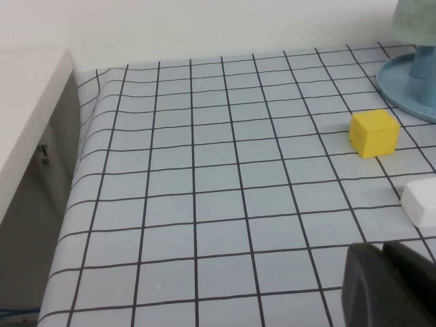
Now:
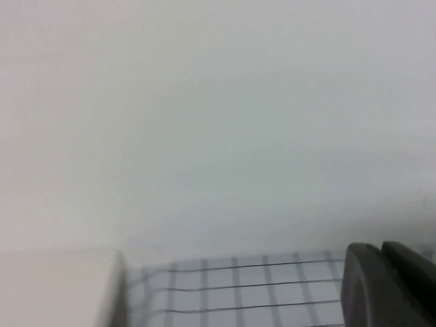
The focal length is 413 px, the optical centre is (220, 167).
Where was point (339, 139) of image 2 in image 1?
out of view
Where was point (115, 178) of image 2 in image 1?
out of view
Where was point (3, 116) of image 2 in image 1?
out of view
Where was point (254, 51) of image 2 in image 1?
out of view
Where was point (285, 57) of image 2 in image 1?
out of view
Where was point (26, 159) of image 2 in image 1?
out of view
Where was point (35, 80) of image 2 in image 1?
out of view
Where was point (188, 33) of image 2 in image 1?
out of view
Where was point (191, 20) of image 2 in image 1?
out of view
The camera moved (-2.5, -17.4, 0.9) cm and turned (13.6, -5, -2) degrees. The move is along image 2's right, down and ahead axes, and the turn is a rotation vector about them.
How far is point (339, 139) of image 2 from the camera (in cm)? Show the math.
In image 1: out of view, so can't triangulate
Depth: about 62.6 cm
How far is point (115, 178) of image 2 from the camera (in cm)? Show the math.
In image 1: out of view, so can't triangulate
Depth: about 65.6 cm
